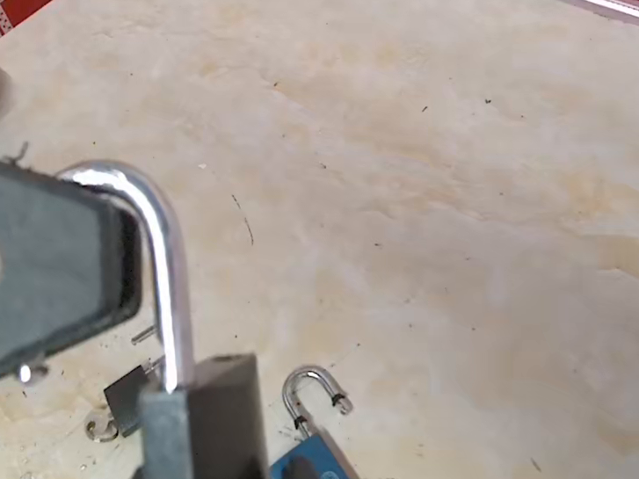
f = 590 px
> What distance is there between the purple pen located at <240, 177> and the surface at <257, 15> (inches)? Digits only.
not found
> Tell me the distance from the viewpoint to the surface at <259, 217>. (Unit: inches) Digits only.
17.6
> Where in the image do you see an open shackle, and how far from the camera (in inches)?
<169, 269>, 3.1 in
